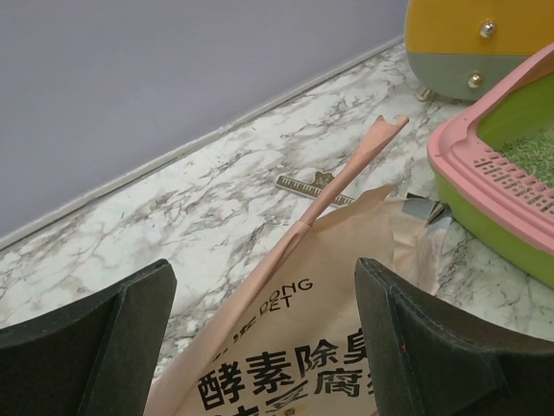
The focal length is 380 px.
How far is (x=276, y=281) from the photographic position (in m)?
0.181

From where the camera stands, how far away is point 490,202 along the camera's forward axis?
0.380 meters

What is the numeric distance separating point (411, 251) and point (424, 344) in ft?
0.739

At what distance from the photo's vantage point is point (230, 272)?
480mm

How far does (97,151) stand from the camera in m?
0.624

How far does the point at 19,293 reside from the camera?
1.686 ft

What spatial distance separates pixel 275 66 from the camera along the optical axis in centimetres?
73.2

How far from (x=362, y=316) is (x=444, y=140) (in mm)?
363

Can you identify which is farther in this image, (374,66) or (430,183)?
(374,66)

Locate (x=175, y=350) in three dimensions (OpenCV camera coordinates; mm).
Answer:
(-114, 160, 419)

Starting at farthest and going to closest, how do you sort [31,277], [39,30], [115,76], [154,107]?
[154,107] > [115,76] > [31,277] > [39,30]

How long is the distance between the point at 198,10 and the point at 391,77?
38.2 cm

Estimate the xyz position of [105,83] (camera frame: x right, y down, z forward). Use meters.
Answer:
(-0.260, -0.188, 0.574)

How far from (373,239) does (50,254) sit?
534 millimetres

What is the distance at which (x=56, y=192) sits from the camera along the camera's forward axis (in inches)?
24.43

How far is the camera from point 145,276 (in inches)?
4.66

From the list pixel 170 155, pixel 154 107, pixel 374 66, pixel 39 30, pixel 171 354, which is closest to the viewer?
pixel 171 354

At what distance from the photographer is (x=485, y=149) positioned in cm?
42.6

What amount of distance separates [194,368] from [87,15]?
20.95 inches

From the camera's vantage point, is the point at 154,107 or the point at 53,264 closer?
the point at 53,264

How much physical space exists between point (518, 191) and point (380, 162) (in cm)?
22.9

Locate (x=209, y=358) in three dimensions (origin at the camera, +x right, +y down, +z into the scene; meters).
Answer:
(-0.029, 0.065, 0.159)
